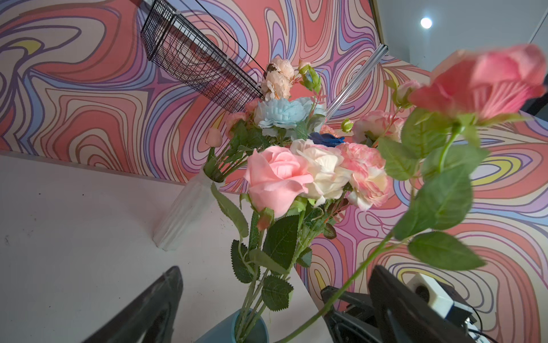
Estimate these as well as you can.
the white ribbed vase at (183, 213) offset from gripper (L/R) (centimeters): 22.6 to the left
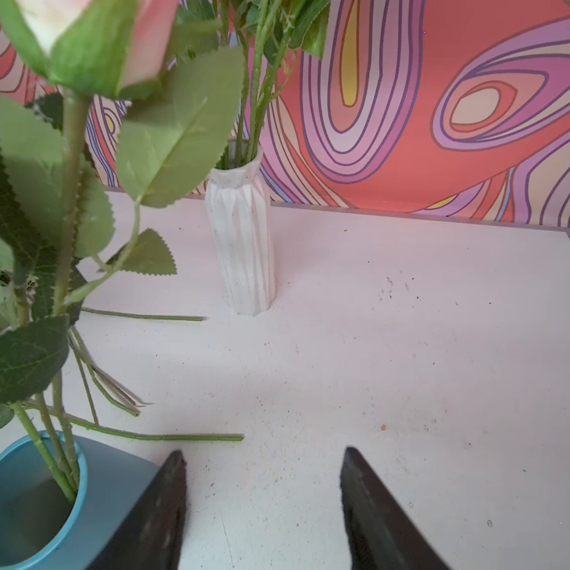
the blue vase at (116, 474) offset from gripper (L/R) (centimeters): 10.5 to the left
